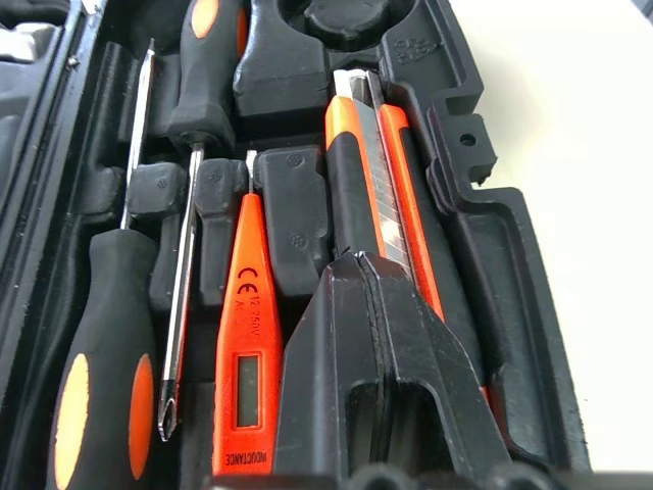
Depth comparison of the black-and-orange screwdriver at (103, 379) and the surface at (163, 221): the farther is the surface at (163, 221).
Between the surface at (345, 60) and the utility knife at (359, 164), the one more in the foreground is the utility knife at (359, 164).
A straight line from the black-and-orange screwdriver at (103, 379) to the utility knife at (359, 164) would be 9 centimeters long.
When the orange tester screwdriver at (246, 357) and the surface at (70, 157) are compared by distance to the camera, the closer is the orange tester screwdriver at (246, 357).
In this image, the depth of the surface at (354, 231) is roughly 11 centimeters.
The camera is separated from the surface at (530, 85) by 16 centimeters.
